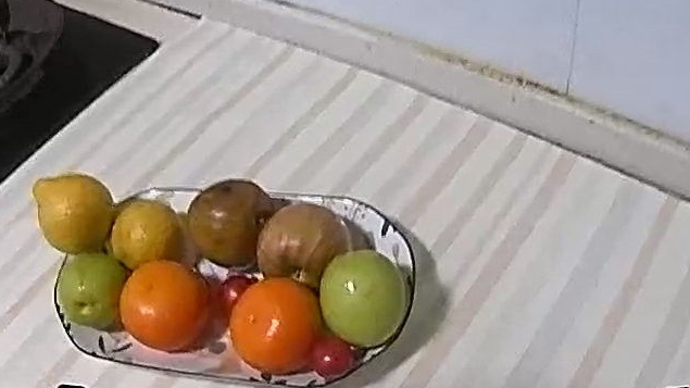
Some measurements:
the small orange seen at x=276, y=321 real width	6.0 centimetres
the small orange seen at x=276, y=321 depth estimate	41.5 centimetres
